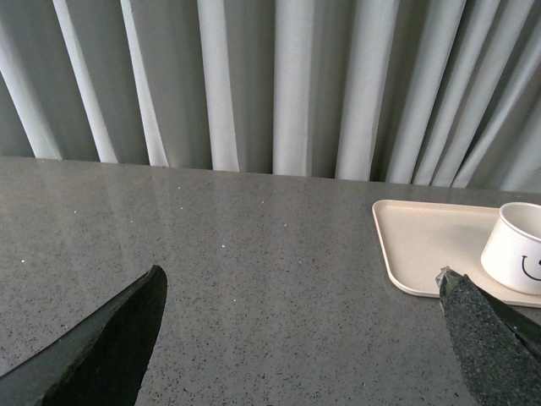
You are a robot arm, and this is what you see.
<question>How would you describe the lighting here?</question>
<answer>Soft and fairly dim</answer>
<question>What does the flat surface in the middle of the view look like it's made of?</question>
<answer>It looks like speckled grey stone or a stone-effect laminate.</answer>
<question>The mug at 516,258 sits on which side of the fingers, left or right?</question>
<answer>right</answer>
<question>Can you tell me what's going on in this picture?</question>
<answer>A white cup with a smiley face and a pale tray are on a speckled grey surface in front of grey curtains, with two dark gripper fingers at the lower edges.</answer>
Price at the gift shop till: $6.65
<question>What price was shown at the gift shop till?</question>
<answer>The price shown was $6.65.</answer>
